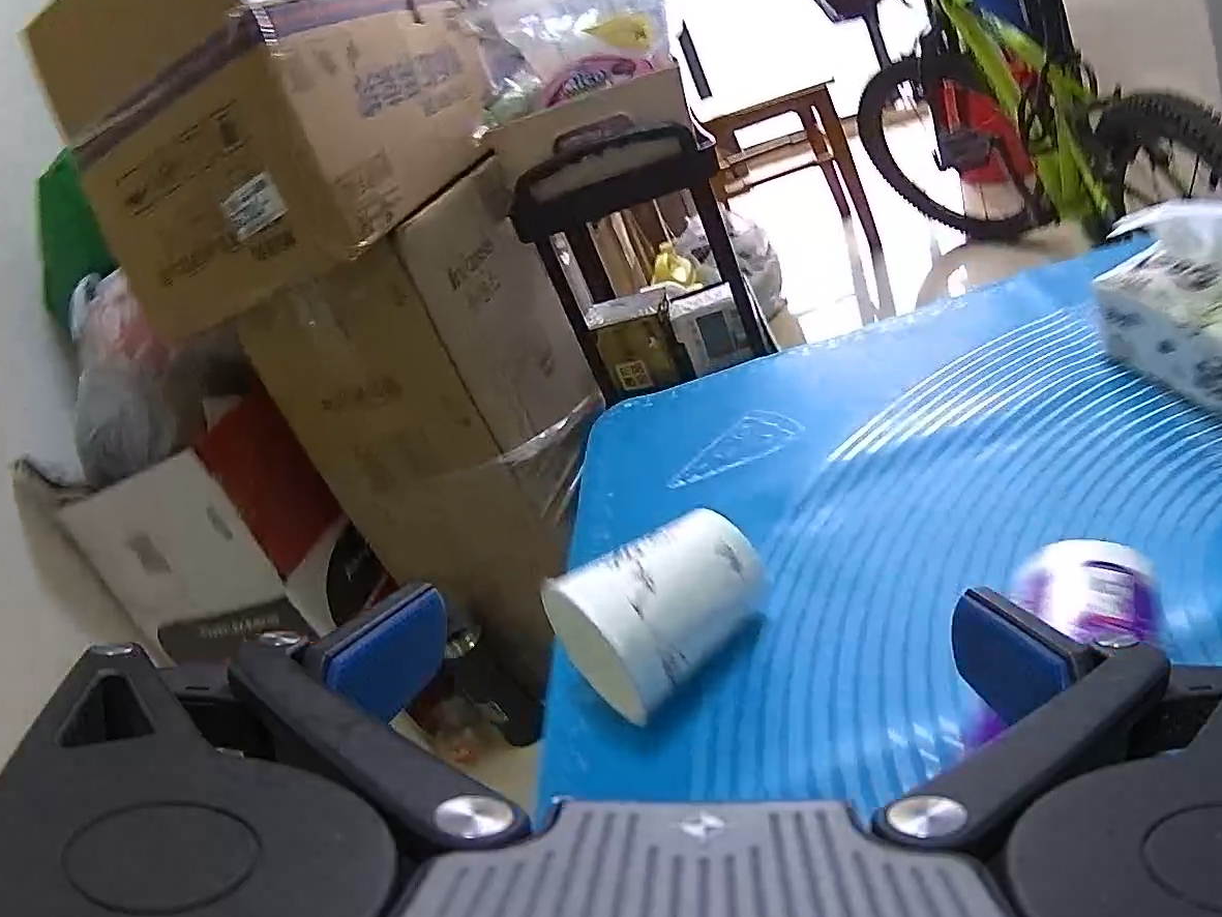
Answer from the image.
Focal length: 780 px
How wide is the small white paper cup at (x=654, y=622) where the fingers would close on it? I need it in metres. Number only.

0.061

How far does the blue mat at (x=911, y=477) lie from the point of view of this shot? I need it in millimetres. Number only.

385

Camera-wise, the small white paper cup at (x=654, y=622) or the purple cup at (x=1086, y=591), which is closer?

purple cup

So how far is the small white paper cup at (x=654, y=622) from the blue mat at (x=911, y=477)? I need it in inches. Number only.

6.4

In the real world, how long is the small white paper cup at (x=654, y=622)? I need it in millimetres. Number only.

91

